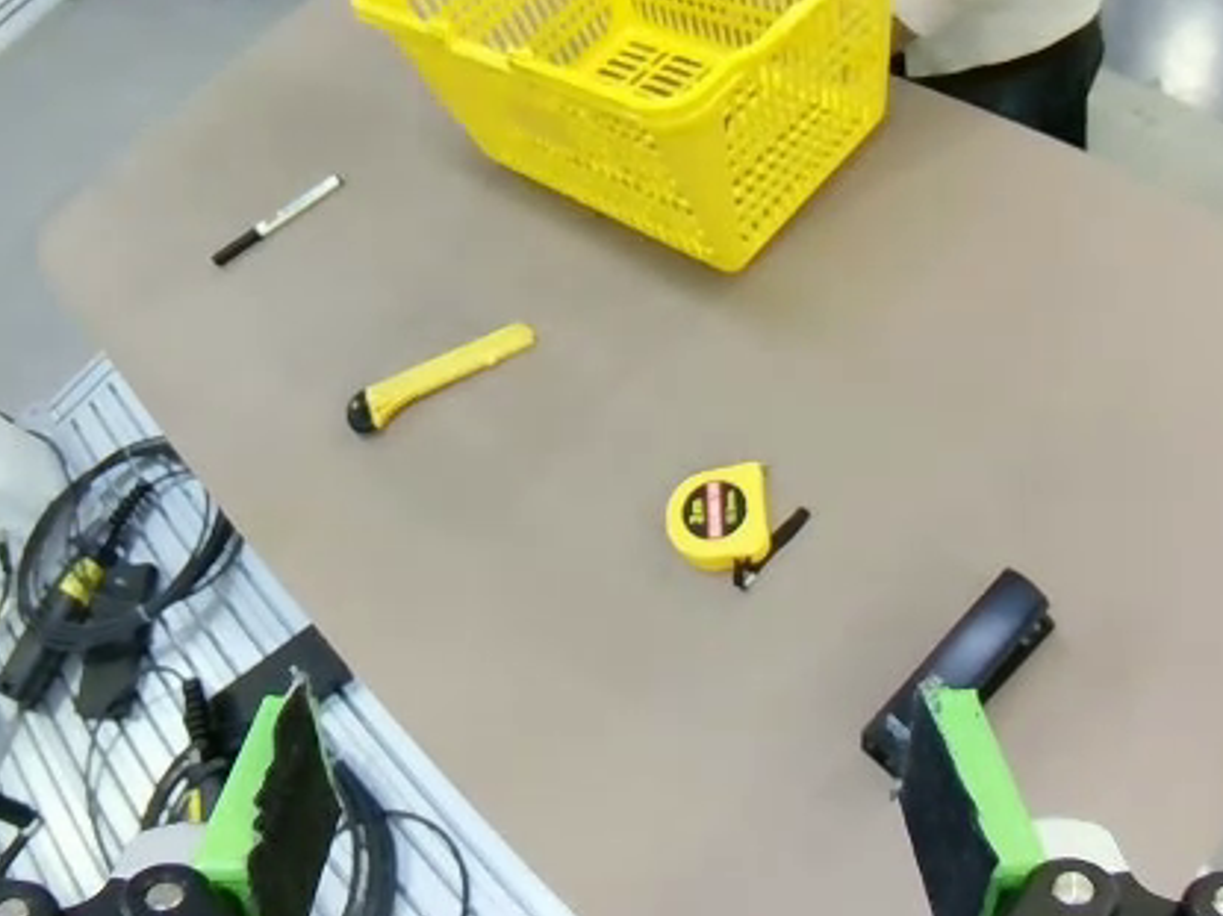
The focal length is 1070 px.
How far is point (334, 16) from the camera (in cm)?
112.7
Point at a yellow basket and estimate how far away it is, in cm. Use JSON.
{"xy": [652, 19], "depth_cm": 89.8}
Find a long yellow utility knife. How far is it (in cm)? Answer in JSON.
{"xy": [437, 381], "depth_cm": 74.8}
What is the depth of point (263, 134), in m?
1.028
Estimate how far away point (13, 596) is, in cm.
91.8
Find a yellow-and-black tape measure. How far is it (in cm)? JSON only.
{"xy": [723, 519], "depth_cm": 60.7}
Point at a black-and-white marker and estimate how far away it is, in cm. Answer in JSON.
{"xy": [275, 222], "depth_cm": 92.6}
